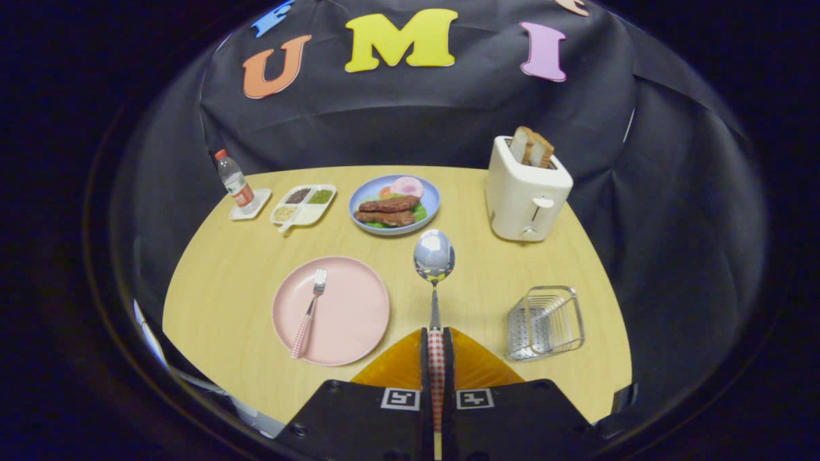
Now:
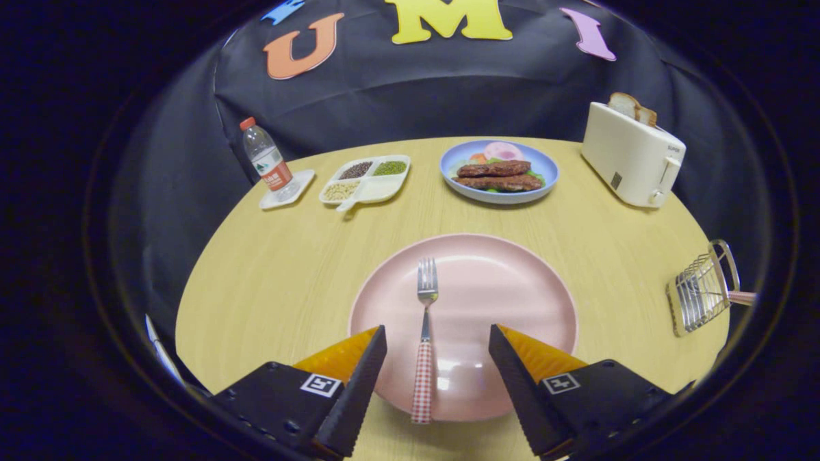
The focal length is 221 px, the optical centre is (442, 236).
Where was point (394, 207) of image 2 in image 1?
[315, 230]
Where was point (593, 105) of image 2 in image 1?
[496, 140]
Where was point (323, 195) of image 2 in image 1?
[272, 216]
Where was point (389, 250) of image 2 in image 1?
[304, 262]
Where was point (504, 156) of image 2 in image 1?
[405, 191]
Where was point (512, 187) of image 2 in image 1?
[389, 223]
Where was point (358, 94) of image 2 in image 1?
[313, 120]
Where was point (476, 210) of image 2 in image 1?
[365, 238]
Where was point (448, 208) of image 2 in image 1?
[348, 235]
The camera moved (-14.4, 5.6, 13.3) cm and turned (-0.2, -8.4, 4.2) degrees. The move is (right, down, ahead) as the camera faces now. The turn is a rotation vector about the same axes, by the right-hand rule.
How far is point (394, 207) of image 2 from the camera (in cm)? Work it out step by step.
Same point in image 1: (315, 230)
Lens distortion: too large to triangulate
Depth by eye ≈ 34.3 cm
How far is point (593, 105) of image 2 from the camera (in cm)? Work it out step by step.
Same point in image 1: (496, 140)
Lens distortion: too large to triangulate
Depth by eye ≈ 29.4 cm
